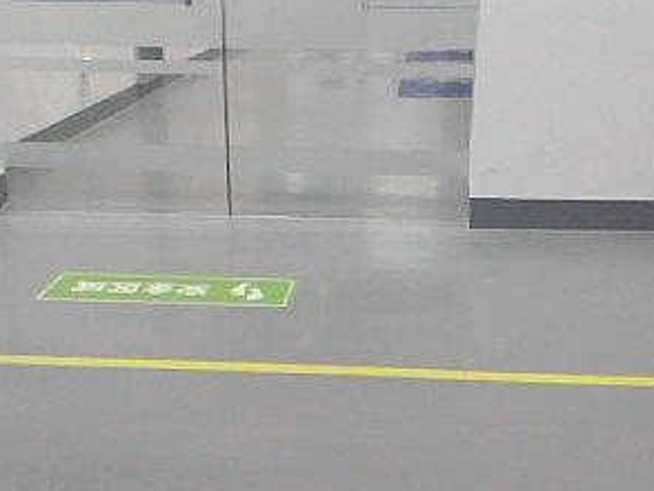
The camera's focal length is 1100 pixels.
Q1. How much distance separates the camera from the spot at pixel 523,316 (meters)?
A1. about 2.96 m

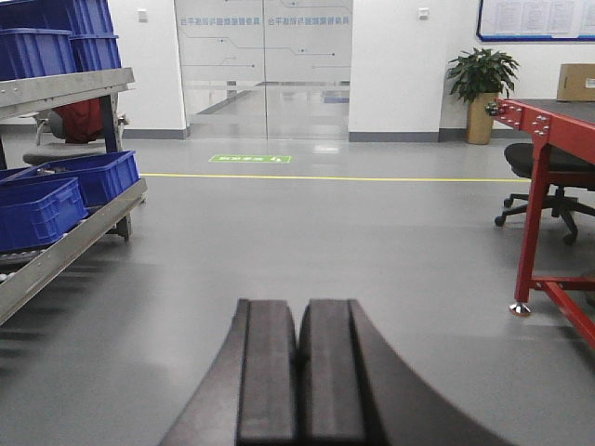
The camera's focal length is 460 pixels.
Q2. How much distance separates the camera from the red table at 548,116 (meters)?
A2. about 1.58 m

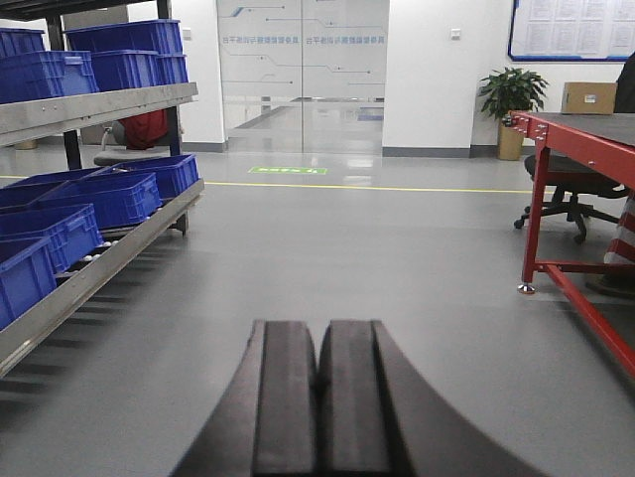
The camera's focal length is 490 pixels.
Q3. How much distance separates the camera from the plain tan rectangular cardboard package at 587,97 (meters)?
A3. about 2.30 m

